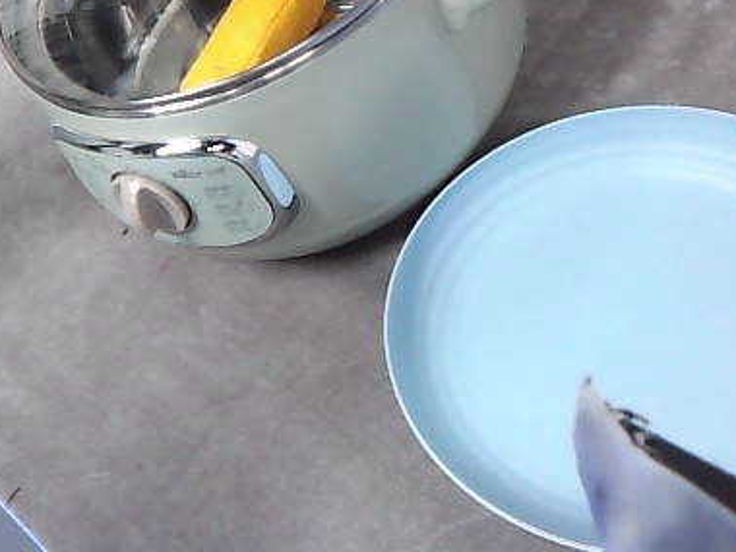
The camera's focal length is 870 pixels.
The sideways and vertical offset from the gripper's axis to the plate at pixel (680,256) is 16.9 centimetres to the right and 6.2 centimetres down.
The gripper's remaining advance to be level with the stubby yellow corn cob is 33.3 centimetres.
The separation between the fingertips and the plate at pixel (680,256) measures 29.1 centimetres.
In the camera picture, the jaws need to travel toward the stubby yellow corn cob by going up.
